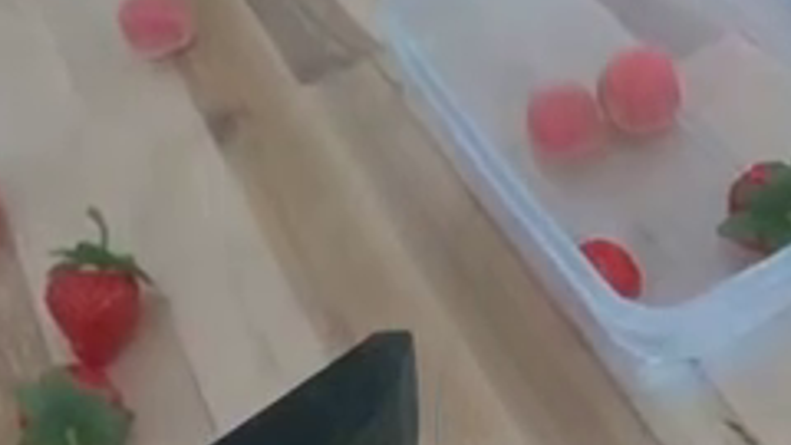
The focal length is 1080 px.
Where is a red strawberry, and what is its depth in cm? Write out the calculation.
Position in the image: (90, 291)
Edge pixels: (61, 252), (128, 338)
Apparent span = √((128 - 61)² + (338 - 252)²) = 109 px
Real span ≈ 4.1 cm
Distance = focal length × real span / apparent span = 1080 × 4.1 / 109 = 40.6 cm
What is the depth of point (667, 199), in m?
0.41
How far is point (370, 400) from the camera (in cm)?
8.7
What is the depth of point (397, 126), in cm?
44.5
